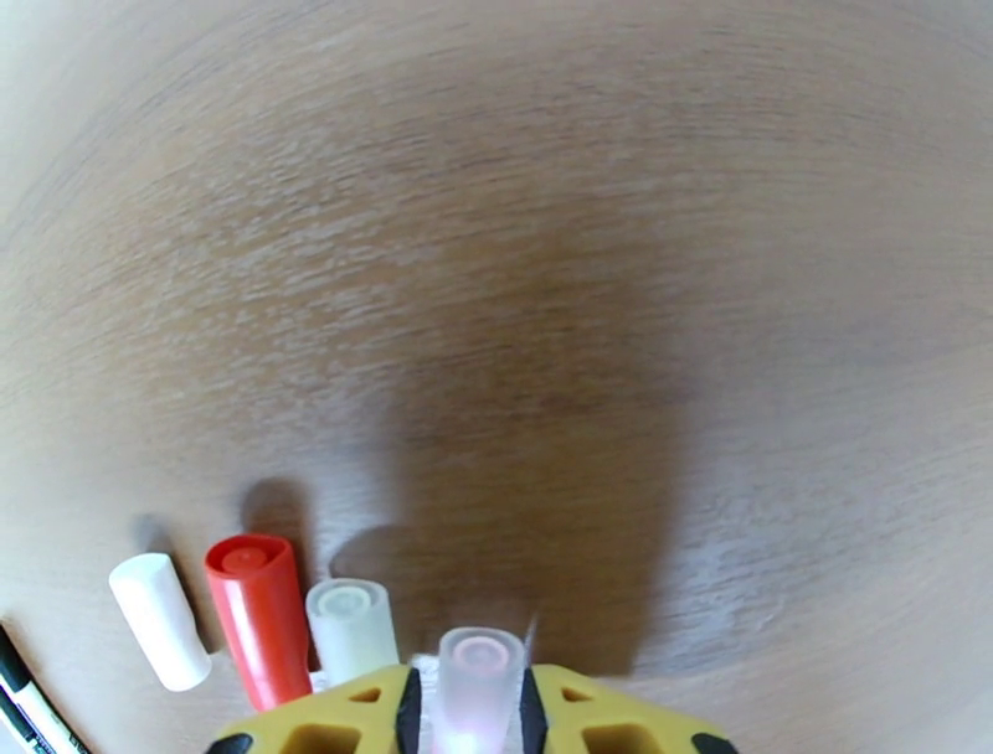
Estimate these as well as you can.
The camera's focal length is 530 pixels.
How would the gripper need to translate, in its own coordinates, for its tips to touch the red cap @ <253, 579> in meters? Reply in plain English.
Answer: 0.044 metres to the left, 0.020 metres up and 0.004 metres forward from the fingertips.
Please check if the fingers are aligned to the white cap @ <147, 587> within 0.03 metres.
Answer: Nope.
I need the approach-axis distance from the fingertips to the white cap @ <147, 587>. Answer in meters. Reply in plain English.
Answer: That'd be 0.007 metres.
